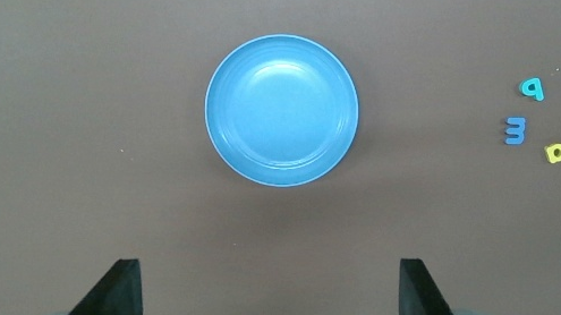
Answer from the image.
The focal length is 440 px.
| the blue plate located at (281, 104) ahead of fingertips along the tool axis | 16.3 inches |
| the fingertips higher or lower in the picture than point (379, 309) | higher |
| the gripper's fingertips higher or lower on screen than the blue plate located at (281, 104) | lower |
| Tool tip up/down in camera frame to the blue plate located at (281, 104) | up |
